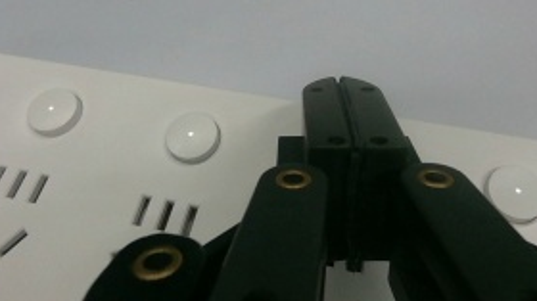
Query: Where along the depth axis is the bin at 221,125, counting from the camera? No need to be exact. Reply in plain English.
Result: I can't spot any bin.
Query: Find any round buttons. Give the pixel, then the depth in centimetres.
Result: 192,137, 11 centimeters
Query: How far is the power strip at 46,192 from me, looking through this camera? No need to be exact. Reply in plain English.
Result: The depth at the power strip at 46,192 is 11 centimeters.
